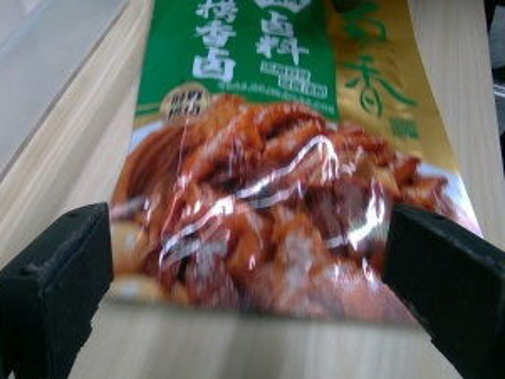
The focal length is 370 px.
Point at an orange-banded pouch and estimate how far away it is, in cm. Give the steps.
Pixel: (289, 134)
Edge pixels: (126, 160), (455, 160)
Span in pixels = 455 - 126 = 329 px
Actual span: about 16.0 cm
Depth = focal length * actual span / span in pixels = 370 * 16.0 / 329 = 18.0 cm
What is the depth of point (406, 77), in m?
0.207
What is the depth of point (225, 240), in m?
0.147
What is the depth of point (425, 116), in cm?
19.4
